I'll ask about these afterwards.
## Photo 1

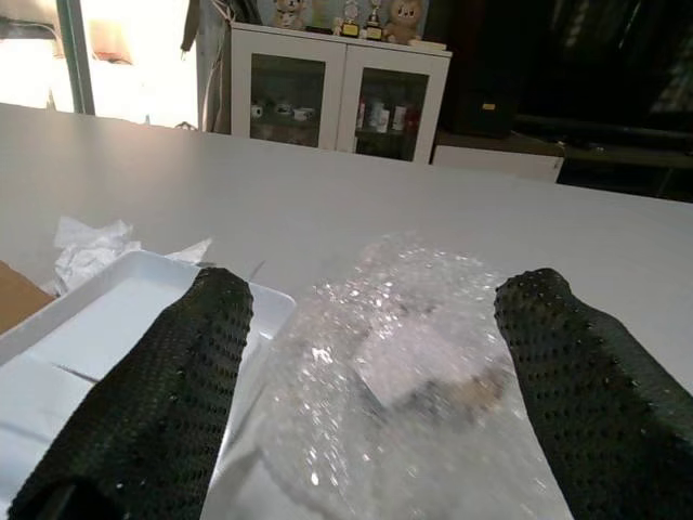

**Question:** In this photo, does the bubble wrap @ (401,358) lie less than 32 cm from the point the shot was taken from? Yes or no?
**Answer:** yes

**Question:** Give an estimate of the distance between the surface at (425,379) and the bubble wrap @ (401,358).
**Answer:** 1.7 cm

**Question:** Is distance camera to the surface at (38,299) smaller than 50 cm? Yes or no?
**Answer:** yes

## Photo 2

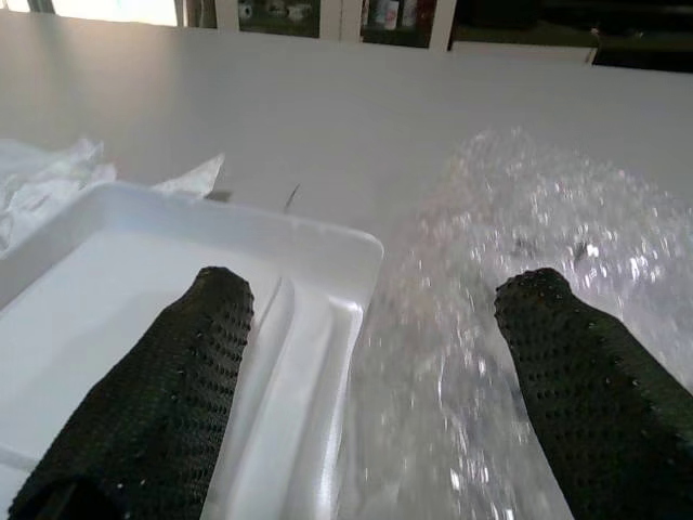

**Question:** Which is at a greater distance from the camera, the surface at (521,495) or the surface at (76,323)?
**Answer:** the surface at (76,323)

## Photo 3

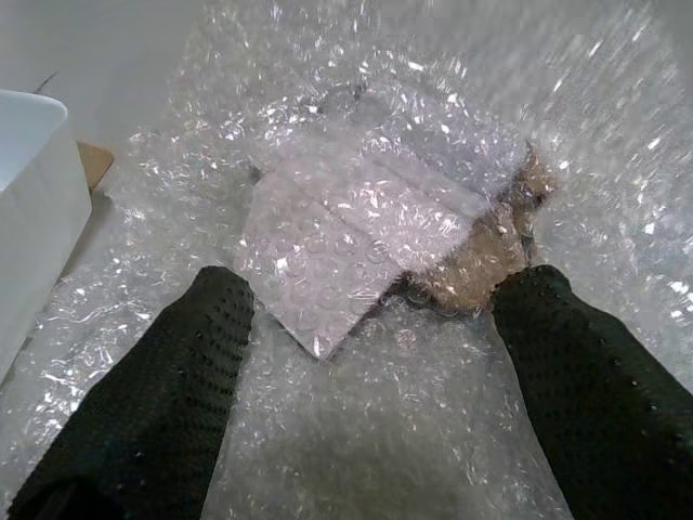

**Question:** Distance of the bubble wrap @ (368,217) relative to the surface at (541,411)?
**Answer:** 5.4 cm

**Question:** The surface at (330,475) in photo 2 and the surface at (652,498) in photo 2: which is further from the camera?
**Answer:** the surface at (330,475) in photo 2

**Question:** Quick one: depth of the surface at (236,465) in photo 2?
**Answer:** 8.5 cm

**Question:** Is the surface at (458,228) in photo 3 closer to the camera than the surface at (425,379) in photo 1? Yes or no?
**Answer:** yes

